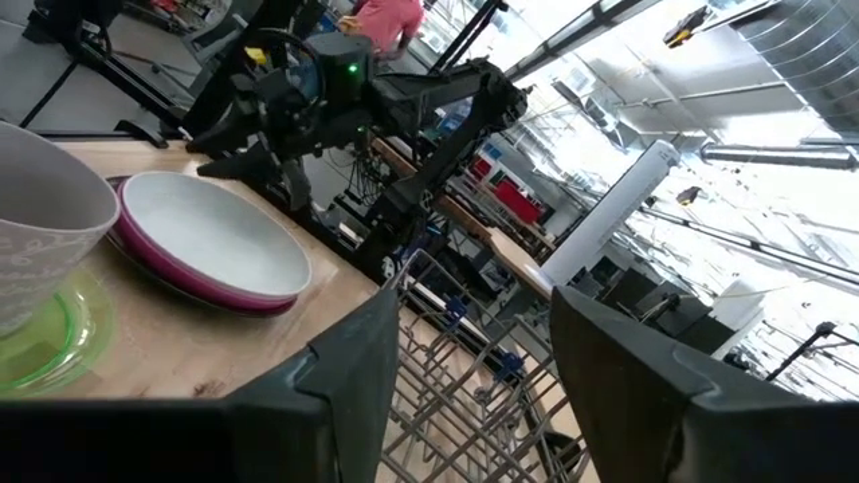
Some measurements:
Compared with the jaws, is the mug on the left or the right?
For the mug, it's left.
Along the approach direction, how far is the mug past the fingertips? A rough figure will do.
168 millimetres in the pointing direction.
